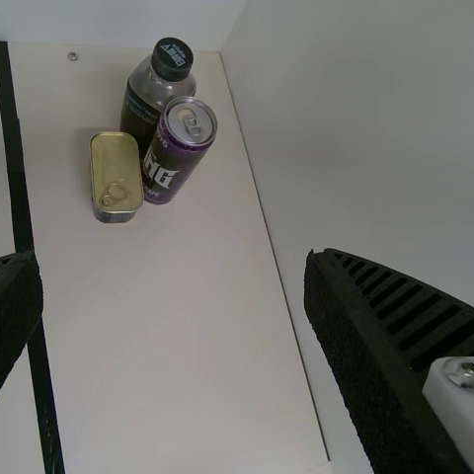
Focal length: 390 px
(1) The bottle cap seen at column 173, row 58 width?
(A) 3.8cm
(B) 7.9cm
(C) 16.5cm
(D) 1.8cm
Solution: A
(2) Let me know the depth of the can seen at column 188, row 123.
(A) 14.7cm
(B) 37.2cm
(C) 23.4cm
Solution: B
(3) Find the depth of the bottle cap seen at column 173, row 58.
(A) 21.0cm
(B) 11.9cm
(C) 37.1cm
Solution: C
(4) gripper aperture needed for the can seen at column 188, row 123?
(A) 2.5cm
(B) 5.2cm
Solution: B
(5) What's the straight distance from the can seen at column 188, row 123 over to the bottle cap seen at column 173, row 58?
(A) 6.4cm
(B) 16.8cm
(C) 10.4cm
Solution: A
